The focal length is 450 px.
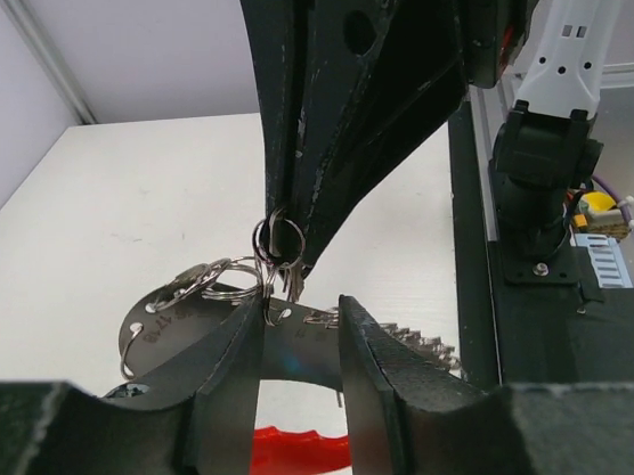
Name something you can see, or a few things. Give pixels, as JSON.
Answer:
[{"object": "keys", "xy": [422, 341]}, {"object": "pale grey tag", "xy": [171, 321]}]

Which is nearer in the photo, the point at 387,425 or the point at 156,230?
the point at 387,425

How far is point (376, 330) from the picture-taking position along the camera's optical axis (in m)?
0.110

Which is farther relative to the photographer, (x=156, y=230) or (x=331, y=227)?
(x=156, y=230)

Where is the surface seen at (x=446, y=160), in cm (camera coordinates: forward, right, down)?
(60.5, 17.2, -10.3)

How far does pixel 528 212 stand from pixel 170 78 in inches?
25.14

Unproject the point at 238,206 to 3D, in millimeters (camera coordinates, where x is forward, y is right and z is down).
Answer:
(608, -106, -41)

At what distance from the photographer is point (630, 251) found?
1.535ft

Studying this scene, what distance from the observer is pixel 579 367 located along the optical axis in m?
0.393

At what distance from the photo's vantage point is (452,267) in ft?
1.610

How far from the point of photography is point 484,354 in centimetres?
42.1

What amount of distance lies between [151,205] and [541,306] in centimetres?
51.4

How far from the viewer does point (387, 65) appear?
0.409 ft

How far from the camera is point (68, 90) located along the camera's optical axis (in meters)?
0.832

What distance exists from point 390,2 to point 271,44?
3.4 centimetres

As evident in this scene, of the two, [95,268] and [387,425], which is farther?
[95,268]

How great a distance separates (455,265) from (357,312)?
1.294ft

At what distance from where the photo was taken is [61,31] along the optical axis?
0.769 meters
